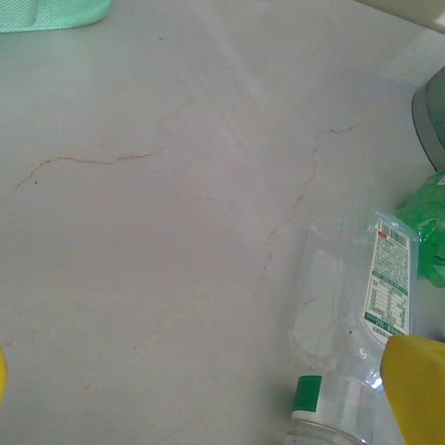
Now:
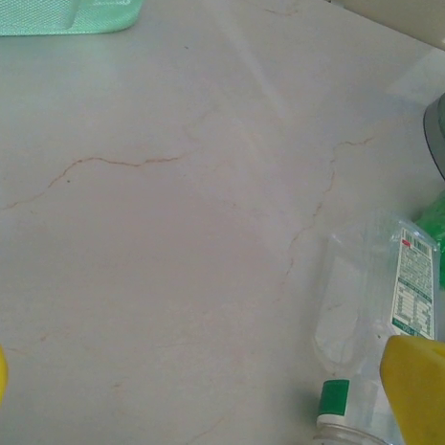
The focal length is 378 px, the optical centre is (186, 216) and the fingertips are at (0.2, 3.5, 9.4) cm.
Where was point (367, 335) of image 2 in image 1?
[340, 330]
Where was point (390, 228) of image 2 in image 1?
[367, 219]
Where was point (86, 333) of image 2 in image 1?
[54, 336]
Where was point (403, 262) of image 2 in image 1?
[378, 255]
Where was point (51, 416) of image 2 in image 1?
[17, 421]
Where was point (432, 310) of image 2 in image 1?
[407, 302]
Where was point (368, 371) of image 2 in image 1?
[341, 367]
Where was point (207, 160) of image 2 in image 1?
[182, 155]
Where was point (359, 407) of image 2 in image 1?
[331, 403]
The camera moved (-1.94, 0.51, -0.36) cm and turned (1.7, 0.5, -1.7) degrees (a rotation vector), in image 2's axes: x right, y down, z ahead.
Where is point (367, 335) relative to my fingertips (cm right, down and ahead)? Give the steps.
Same point in image 1: (340, 330)
Lens distortion: small
With the camera's turn undone = (340, 330) rotated by (-1.7, -0.5, 1.7) degrees = (334, 346)
Disparity in x = 334 - 367 = -33 px
Pixels from centre = 334 - 186 = 148 px
Depth = (focal length * move right - pixels from centre * move ahead) / disparity = (378 * (-1.94) - 148 * (-0.36)) / (-33) = (-733.32 - (-53.28)) / (-33) = -680.04 / (-33) = 20.6 cm
Right of the camera = (x - centre x) * depth / focal length = (367 - 186) * 20.6 / 378 = 9.9 cm
Down from the camera = (y - centre y) * depth / focal length = (335 - 216) * 20.6 / 378 = 6.5 cm
From the fingertips = (right, down, depth) - fingertips = (9.9, 6.5, 20.6) - (0.2, 3.5, 9.4) = (9.7, 3.0, 11.2) cm
Between the fingers? no
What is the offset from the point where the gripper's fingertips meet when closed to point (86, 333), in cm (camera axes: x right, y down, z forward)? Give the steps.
Same point in image 1: (54, 336)
Lens distortion: small
With the camera's turn undone = (54, 336) rotated by (-1.7, -0.5, 1.7) degrees = (45, 345)
Disparity in x = 45 - 86 = -41 px
Pixels from centre = 45 - 186 = -141 px
Depth = (focal length * move right - pixels from centre * move ahead) / disparity = (378 * (-1.94) - (-141) * (-0.36)) / (-41) = (-733.32 - 50.76) / (-41) = -784.08 / (-41) = 19.1 cm
Right of the camera = (x - centre x) * depth / focal length = (86 - 186) * 19.1 / 378 = -5.1 cm
Down from the camera = (y - centre y) * depth / focal length = (333 - 216) * 19.1 / 378 = 5.9 cm
From the fingertips = (right, down, depth) - fingertips = (-5.1, 5.9, 19.1) - (0.2, 3.5, 9.4) = (-5.3, 2.4, 9.7) cm
Between the fingers? no
